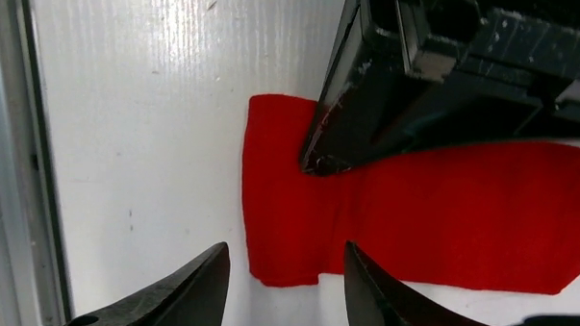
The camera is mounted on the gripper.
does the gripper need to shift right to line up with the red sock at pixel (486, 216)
Yes.
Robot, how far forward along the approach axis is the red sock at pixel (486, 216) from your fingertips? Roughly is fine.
3 cm.
